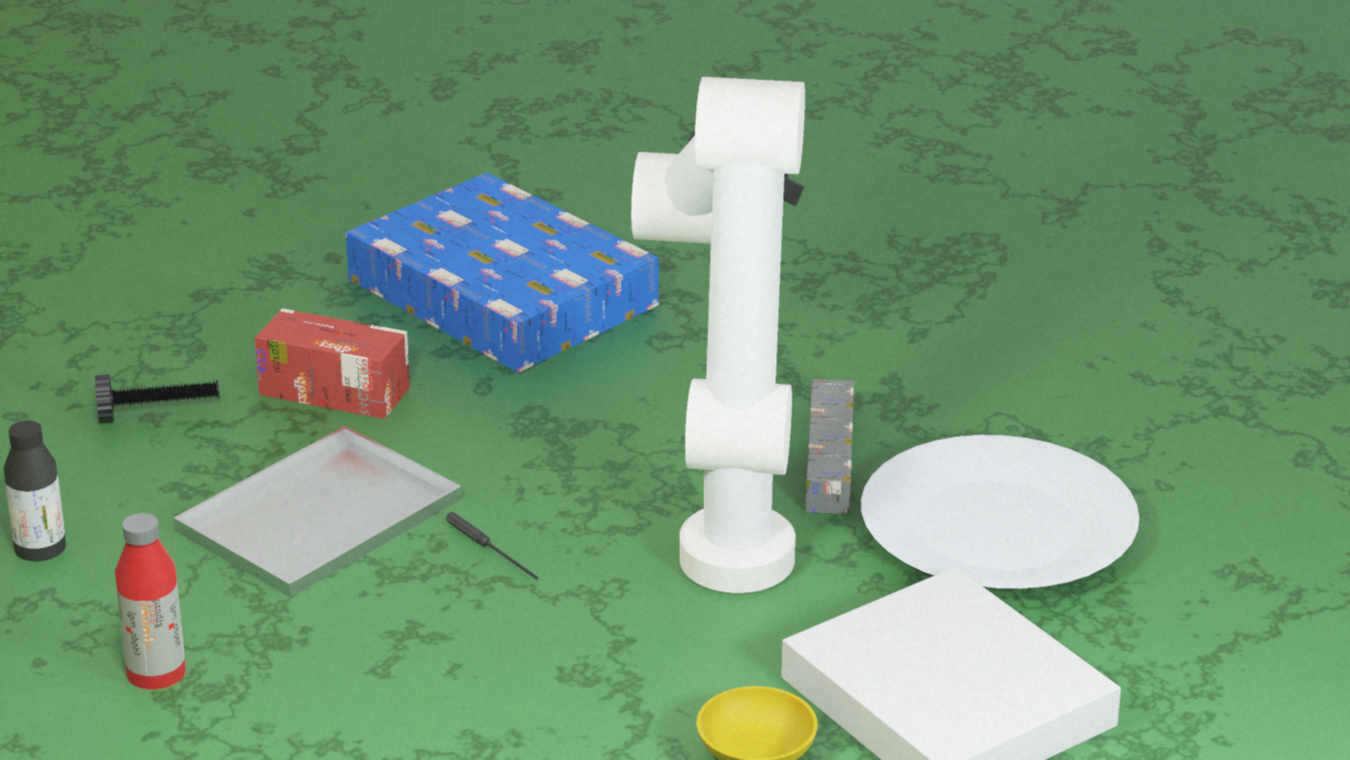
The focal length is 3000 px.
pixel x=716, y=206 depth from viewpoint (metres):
2.6
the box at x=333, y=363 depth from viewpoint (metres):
3.0
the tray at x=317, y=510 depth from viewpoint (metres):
2.9
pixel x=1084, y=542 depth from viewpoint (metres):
2.8
